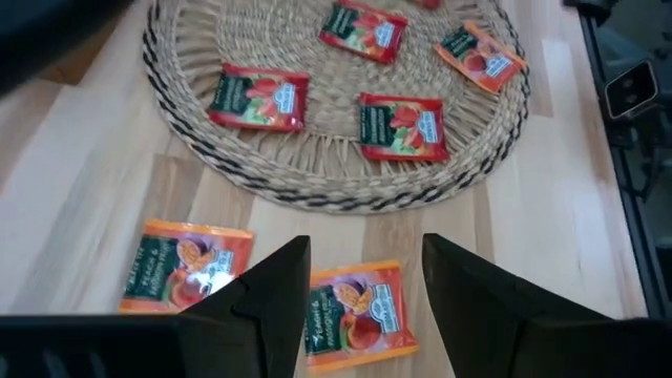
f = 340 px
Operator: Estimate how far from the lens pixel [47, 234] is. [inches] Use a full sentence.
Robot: From the viewpoint of this photo, pixel [47, 234] is 9.1 in away.
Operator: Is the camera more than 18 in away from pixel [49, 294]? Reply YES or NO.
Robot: NO
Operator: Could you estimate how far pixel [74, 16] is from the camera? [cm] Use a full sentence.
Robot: The range from the camera to pixel [74, 16] is 26.6 cm.
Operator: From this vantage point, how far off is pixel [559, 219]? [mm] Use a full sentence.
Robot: The estimated depth of pixel [559, 219] from the camera is 295 mm.
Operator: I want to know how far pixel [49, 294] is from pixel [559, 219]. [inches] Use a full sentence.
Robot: The segment joining pixel [49, 294] and pixel [559, 219] has a length of 15.3 in.
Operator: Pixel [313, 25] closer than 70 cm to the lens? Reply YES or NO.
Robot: YES
